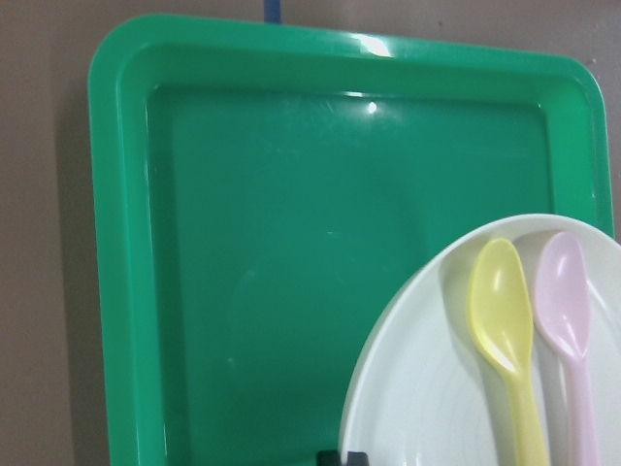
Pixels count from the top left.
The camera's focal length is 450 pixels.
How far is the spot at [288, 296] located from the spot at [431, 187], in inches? Measured point to point, the spot at [288, 296] and the spot at [431, 187] are 4.5 inches apart.
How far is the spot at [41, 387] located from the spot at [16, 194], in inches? Measured point to point, the spot at [41, 387] and the spot at [16, 194] are 3.7 inches apart.
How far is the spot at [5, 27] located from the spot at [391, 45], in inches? Measured point to point, the spot at [5, 27] and the spot at [391, 45] are 7.7 inches apart.
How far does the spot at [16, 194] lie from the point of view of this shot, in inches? The range from the camera to the spot at [16, 194] is 8.6 inches.
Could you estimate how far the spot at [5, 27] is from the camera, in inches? The z-distance from the camera to the spot at [5, 27] is 8.6 inches.
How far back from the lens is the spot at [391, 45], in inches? The distance between the lens and the spot at [391, 45] is 9.7 inches.
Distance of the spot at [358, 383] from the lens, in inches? The range from the camera to the spot at [358, 383] is 6.3 inches.
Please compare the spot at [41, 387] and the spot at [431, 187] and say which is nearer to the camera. Of the spot at [41, 387] and the spot at [431, 187], the one in front from the camera's view is the spot at [41, 387].
